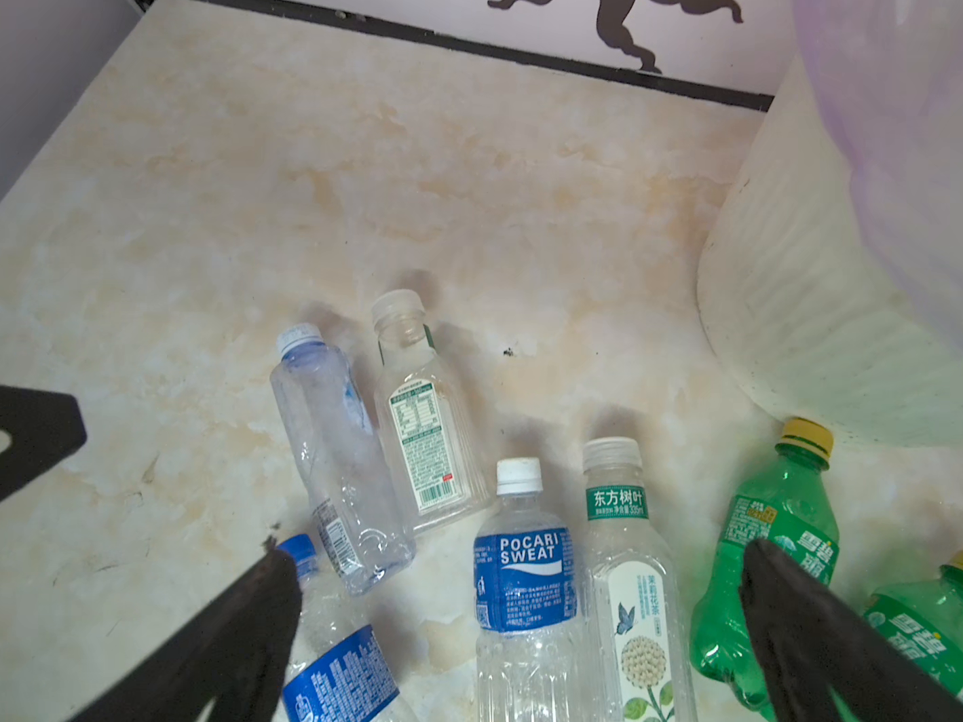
Query: Which sideways error, left or right from the camera's view, does the plastic bottles seen at (423, 442) have when the gripper is the reference?
Result: left
Query: For the part of the bin seen at (803, 315) to be kept by the crop, which half of the frame should be trimmed off, left or right?
Result: left
Query: From the viewpoint of someone looking out from the camera, is the bin seen at (803, 315) on their left or right?
Result: right
